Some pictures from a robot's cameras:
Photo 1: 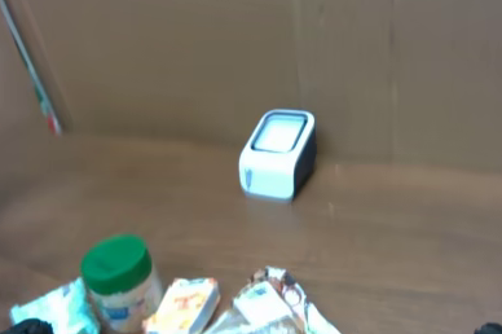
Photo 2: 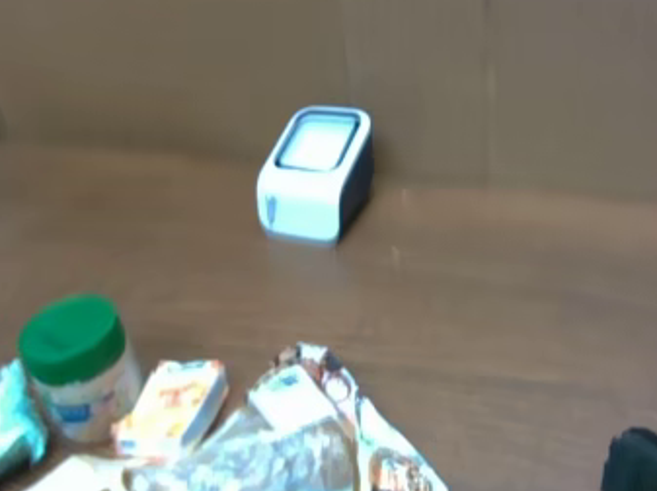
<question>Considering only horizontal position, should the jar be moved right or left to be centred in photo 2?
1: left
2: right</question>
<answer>2</answer>
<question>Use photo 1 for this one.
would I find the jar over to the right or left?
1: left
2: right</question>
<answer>1</answer>
